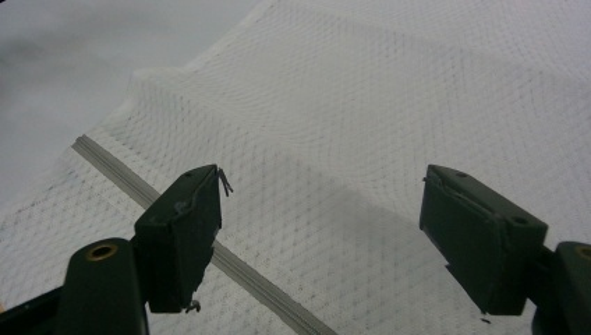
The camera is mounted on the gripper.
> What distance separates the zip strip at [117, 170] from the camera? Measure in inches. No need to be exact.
8 in
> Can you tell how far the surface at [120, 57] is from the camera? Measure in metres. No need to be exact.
0.28 m
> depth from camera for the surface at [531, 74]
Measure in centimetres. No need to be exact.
21 cm
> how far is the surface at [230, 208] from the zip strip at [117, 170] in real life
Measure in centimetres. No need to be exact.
9 cm
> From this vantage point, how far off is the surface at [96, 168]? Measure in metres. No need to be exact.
0.20 m
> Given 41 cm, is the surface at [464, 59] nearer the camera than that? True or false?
true
